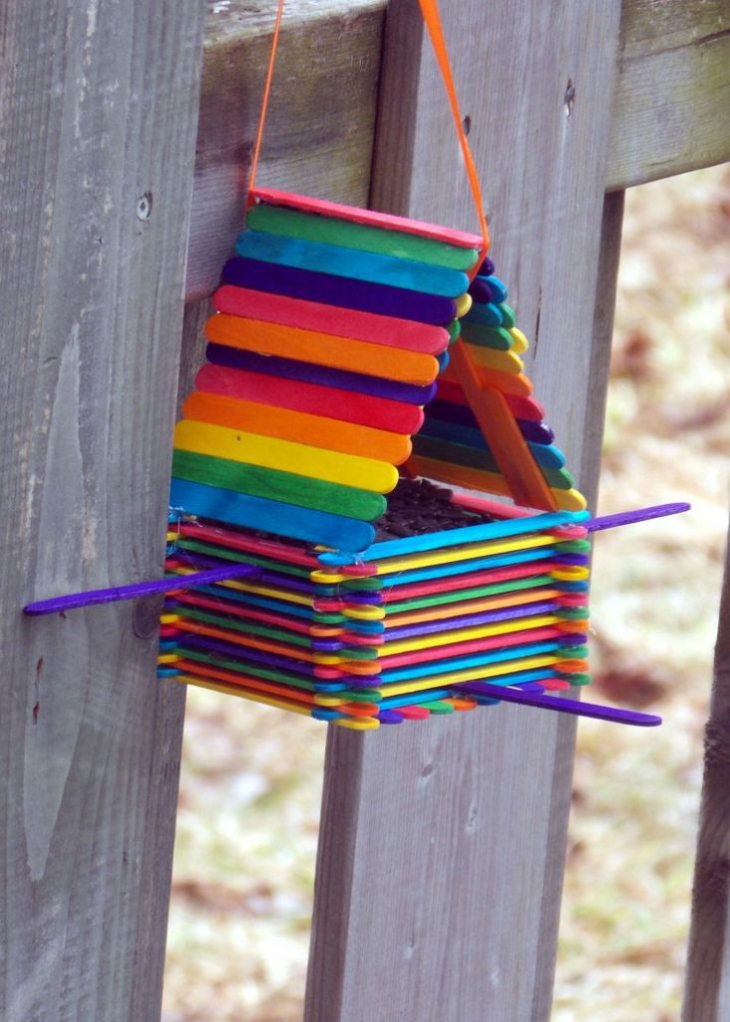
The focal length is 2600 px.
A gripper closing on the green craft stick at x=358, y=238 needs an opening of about 0.3 inches.
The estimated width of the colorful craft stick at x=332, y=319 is 0.4 inches.
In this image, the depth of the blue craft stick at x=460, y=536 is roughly 39.7 inches.
